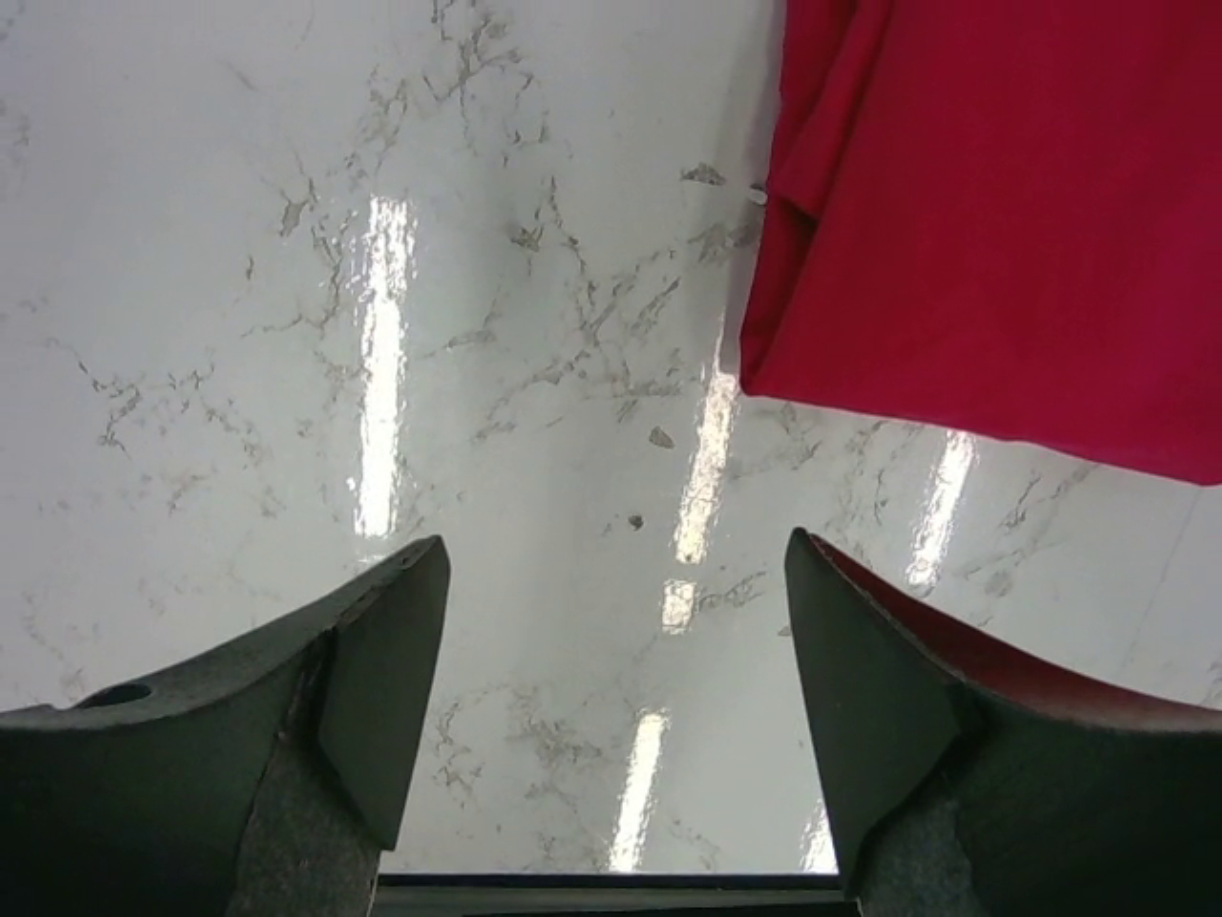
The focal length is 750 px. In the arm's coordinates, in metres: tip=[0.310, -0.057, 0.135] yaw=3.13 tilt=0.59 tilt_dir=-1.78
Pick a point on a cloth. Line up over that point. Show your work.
Cloth: pixel (990, 243)
Going straight down, the gripper lands at: (572, 410)
Offset right in the image ≈ 0.130 m
Offset up in the image ≈ 0.058 m
Image right, in the arm's axes = (cos(yaw), sin(yaw)) = (cos(3.13), sin(3.13)) = (-1.000, 0.012)
Image up, in the arm's axes = (-sin(yaw), cos(yaw)) = (-0.012, -1.000)
Move = offset right × image right + offset up × image up = 0.130 × (-1.000, 0.012) + 0.058 × (-0.012, -1.000) = (-0.131, -0.056) m
Goal = tip + move = (0.310, -0.057) + (-0.131, -0.056) = (0.179, -0.113) m
Distance to move = √((-0.131)² + (-0.056)²) = 0.142 m
Already lined up (within 0.02 m)? 0.142 ≥ 0.02, so no
